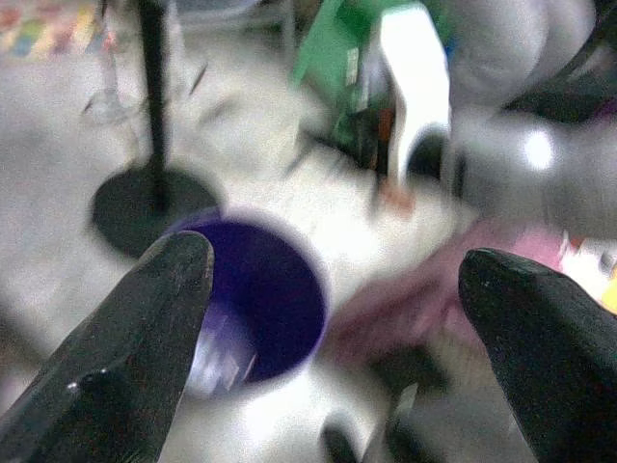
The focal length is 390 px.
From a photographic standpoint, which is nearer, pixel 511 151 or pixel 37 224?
pixel 511 151

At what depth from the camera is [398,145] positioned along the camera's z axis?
243mm

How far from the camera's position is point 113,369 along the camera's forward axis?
5.5 cm

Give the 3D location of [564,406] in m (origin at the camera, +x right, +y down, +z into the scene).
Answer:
(0.042, 0.029, 0.065)

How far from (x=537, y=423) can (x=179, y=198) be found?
88.8cm

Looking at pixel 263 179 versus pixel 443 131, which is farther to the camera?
pixel 263 179

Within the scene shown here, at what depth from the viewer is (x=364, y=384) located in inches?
33.23

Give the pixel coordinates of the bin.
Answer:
[281,290]

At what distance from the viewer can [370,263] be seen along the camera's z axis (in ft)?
3.233

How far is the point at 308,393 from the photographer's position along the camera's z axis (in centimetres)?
79.9

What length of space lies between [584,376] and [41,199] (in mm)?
973

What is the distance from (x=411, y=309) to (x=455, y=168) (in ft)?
1.468

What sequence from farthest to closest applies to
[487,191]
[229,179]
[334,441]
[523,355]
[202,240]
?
[229,179] > [334,441] > [487,191] > [202,240] > [523,355]

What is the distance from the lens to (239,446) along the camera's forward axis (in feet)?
2.337

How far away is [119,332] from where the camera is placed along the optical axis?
60 mm

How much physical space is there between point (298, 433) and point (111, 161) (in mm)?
710

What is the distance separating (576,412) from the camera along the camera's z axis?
0.204 feet

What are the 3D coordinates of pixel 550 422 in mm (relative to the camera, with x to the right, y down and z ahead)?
(41, 33, 68)
